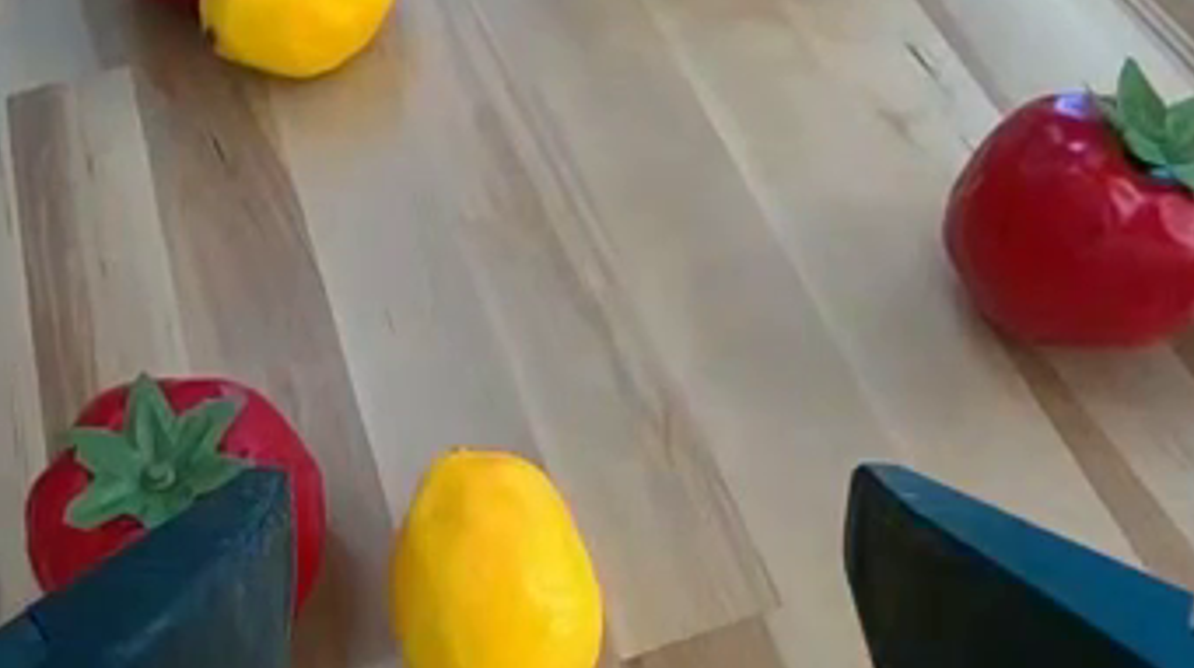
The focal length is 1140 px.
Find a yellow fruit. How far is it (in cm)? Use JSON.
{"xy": [491, 582], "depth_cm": 24.6}
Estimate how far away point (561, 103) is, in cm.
37.7
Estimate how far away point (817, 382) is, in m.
0.317
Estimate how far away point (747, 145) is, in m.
0.363
